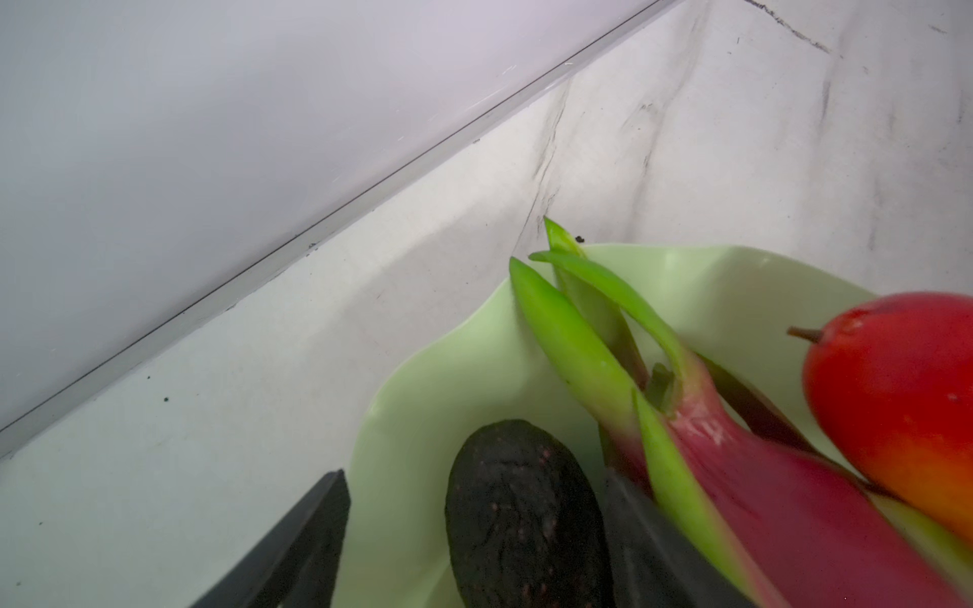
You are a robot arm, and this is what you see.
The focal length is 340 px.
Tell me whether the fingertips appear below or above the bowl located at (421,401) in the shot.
below
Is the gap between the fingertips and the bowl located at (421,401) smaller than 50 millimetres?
yes
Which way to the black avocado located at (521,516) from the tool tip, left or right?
right
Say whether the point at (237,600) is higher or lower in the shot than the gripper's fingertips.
lower
